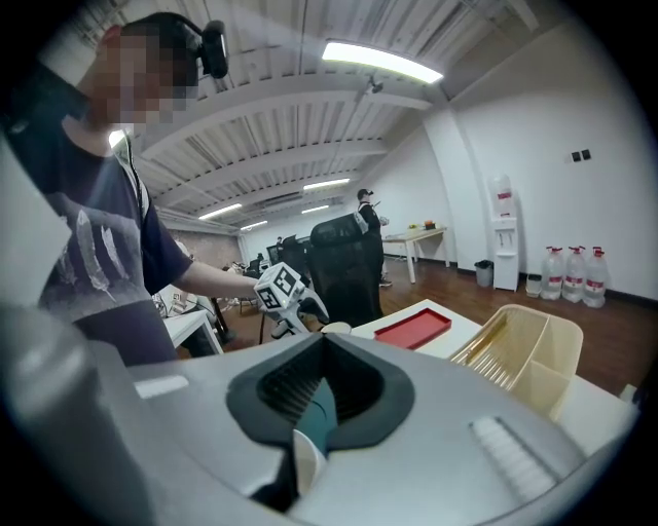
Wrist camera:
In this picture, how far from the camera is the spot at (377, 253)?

It's about 0.85 metres away.

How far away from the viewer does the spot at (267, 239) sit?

I'd say 4.62 metres.

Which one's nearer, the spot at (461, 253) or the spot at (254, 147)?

The closer one is the spot at (461, 253).

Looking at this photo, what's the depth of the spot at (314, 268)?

That's 1.03 metres.

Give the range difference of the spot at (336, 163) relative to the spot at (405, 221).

0.50 metres farther.

